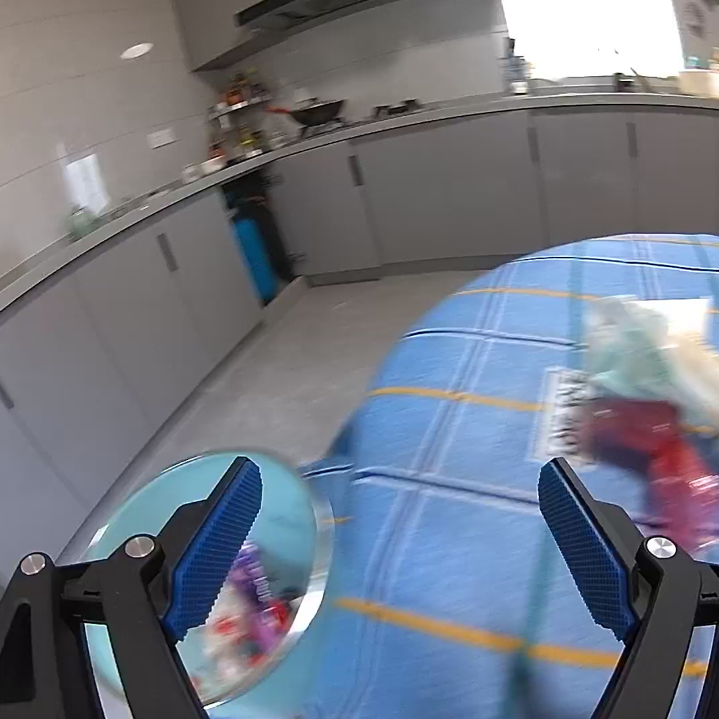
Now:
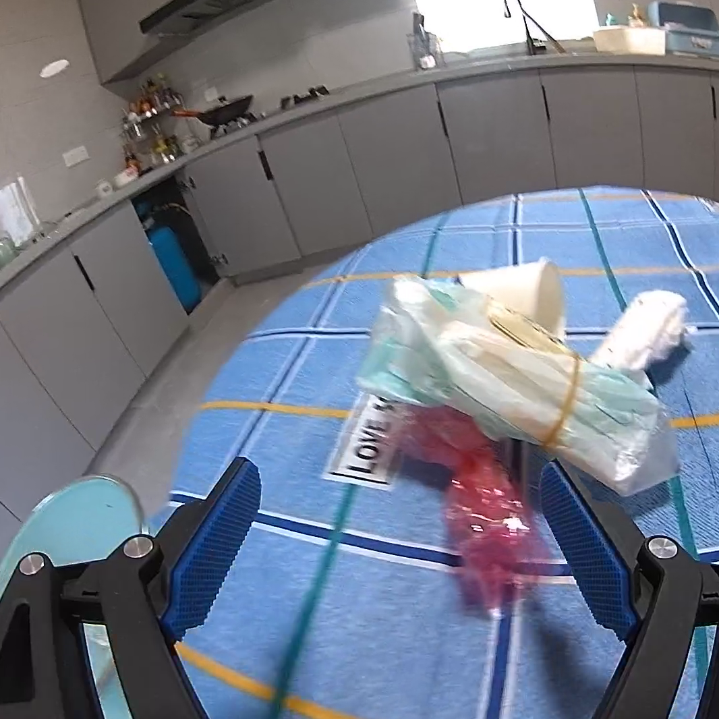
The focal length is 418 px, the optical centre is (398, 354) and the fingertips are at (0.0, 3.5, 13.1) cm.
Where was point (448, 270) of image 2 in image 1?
[597, 295]
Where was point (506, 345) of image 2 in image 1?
[699, 358]
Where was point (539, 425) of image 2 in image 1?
out of view
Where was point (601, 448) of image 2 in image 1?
out of view
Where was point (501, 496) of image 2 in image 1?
[701, 474]
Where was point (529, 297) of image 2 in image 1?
[699, 325]
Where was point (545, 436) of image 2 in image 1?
out of view
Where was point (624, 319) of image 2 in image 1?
out of view
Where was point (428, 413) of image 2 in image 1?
[631, 408]
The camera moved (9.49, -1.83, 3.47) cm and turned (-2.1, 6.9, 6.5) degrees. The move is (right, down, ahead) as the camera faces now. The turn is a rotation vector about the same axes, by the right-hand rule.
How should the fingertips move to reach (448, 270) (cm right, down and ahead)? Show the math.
Same point in image 1: (597, 295)
Lens distortion: too large to triangulate
Depth by eye ≈ 35.4 cm
Right of the camera = (x - centre x) × depth / focal length = (448 - 398) × 35.4 / 418 = 4.2 cm
Down from the camera = (y - centre y) × depth / focal length = (270 - 354) × 35.4 / 418 = -7.1 cm
Offset = (right, down, depth) - fingertips = (4.2, -7.1, 35.4) - (0.0, 3.5, 13.1) = (4.2, -10.6, 22.3) cm
Between the fingers? no
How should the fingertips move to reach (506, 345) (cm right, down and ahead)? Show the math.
Same point in image 1: (699, 358)
Lens distortion: too large to triangulate
Depth by eye ≈ 16.4 cm
Right of the camera = (x - centre x) × depth / focal length = (506 - 398) × 16.4 / 418 = 4.2 cm
Down from the camera = (y - centre y) × depth / focal length = (345 - 354) × 16.4 / 418 = -0.4 cm
Offset = (right, down, depth) - fingertips = (4.2, -0.4, 16.4) - (0.0, 3.5, 13.1) = (4.2, -3.9, 3.3) cm
Between the fingers? no
